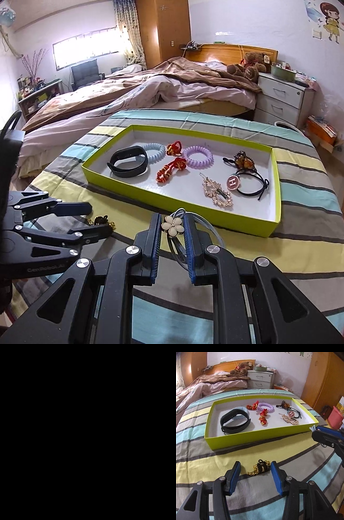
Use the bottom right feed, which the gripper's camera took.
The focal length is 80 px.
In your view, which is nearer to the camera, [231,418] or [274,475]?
[274,475]

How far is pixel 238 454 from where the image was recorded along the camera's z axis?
0.432 feet

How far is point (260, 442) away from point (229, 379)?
1.106 meters

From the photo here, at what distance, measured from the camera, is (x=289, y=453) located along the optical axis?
5.75 inches

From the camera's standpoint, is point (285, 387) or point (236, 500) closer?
point (236, 500)

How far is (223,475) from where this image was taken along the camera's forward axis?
0.341 feet

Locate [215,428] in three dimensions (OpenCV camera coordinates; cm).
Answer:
(-10.1, -1.8, 16.2)

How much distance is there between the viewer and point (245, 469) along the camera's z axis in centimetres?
11.6

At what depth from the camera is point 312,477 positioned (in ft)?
0.377

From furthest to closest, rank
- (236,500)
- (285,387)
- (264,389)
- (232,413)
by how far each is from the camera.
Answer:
(285,387) > (264,389) > (232,413) > (236,500)

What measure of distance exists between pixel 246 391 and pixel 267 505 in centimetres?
40.7

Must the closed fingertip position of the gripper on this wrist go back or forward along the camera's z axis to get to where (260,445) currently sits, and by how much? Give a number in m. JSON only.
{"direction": "forward", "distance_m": 0.022}

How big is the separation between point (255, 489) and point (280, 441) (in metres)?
0.106

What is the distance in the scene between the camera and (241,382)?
915 mm

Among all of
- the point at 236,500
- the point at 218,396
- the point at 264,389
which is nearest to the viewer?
the point at 236,500

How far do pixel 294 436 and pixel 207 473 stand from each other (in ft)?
0.646

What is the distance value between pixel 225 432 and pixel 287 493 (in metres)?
0.150

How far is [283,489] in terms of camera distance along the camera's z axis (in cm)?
6.3

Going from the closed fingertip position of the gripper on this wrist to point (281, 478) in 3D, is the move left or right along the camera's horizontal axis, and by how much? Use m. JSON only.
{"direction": "right", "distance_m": 0.030}

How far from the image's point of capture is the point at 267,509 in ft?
0.253

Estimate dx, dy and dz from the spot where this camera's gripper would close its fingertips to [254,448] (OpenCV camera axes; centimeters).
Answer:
(-0.4, -2.3, 1.7)

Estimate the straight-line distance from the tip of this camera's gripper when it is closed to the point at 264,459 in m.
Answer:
0.015

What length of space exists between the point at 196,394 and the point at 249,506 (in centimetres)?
74.4

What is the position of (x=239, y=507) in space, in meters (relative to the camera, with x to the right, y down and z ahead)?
(-0.027, 0.100, 0.075)

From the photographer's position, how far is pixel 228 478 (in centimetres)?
7.2

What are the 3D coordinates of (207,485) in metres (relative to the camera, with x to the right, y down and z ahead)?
(-0.056, 0.052, 0.058)

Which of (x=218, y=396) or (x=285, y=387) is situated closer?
(x=218, y=396)
